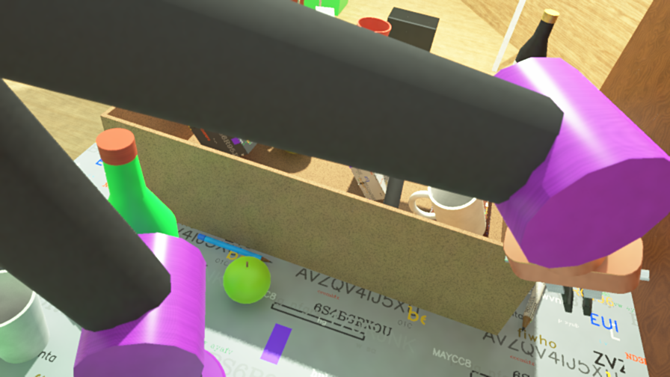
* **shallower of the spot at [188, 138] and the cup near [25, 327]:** the cup near [25, 327]
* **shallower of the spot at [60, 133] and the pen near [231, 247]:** the pen near [231, 247]
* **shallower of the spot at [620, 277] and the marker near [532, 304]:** the spot at [620, 277]
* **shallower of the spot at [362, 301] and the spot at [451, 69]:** the spot at [451, 69]
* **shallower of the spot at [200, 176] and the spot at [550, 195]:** the spot at [550, 195]
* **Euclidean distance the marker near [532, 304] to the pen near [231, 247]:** 454 mm
